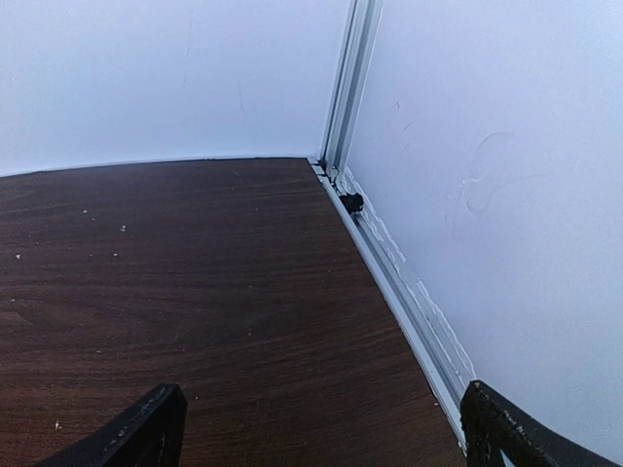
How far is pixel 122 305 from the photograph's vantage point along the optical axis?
0.214 metres

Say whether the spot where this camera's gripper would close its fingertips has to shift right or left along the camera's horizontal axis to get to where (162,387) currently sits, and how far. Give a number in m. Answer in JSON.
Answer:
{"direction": "left", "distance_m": 0.048}

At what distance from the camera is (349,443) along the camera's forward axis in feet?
0.557

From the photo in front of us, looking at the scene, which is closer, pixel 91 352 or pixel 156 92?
pixel 91 352

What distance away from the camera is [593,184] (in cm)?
14.7

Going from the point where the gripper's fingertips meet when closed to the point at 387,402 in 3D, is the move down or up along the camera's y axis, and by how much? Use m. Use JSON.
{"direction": "down", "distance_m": 0.059}

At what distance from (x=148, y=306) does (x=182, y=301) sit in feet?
0.088

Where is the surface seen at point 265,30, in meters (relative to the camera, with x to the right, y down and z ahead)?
(-0.063, -0.246, 0.352)

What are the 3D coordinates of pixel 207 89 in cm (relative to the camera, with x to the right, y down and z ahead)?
(-13.7, -17.8, 37.8)

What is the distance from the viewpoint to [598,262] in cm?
14.5

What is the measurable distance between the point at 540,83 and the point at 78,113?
19.20 inches

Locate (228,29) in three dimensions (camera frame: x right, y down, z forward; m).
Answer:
(-0.106, -0.242, 0.338)

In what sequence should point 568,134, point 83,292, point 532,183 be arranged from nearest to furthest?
point 568,134, point 532,183, point 83,292

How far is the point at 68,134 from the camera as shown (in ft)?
1.117

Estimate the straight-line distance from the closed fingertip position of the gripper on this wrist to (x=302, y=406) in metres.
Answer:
0.109

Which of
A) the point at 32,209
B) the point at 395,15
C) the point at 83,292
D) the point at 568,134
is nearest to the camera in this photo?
the point at 568,134

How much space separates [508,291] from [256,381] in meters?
0.189

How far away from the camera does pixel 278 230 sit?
31.6cm

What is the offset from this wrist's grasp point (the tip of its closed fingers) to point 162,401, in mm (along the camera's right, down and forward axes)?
(-47, -5, -12)

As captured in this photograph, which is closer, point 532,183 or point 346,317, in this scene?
point 532,183

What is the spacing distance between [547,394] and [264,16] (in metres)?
0.467

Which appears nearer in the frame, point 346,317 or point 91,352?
point 91,352

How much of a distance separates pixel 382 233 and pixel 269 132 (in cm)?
20.9

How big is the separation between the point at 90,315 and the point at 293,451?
17.2 centimetres

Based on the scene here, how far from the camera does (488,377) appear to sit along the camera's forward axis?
22.4 cm

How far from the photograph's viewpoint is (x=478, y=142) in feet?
0.789

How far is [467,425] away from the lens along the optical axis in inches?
3.38
